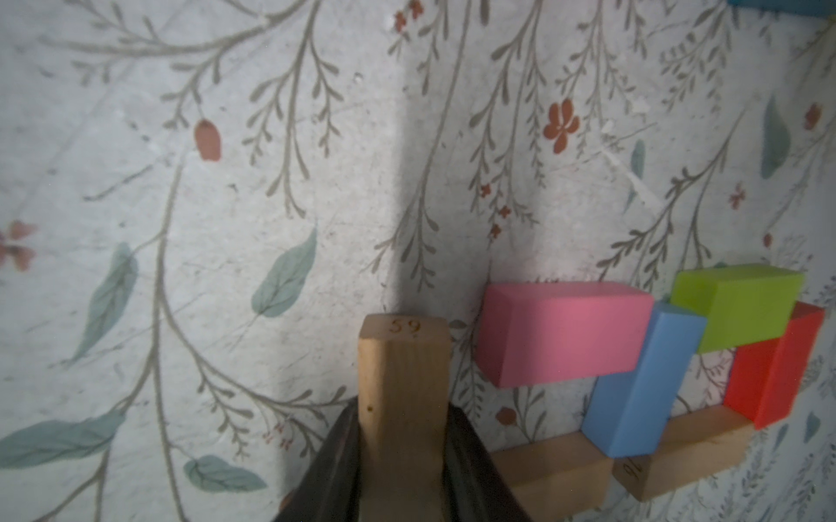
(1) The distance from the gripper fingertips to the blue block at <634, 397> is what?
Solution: The gap is 92 mm.
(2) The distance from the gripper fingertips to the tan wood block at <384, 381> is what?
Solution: The gap is 25 mm.
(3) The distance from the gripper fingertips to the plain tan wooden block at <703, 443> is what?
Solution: The gap is 154 mm.
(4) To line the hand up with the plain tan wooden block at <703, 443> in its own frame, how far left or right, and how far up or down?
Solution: Shift 143 mm right and 50 mm down.
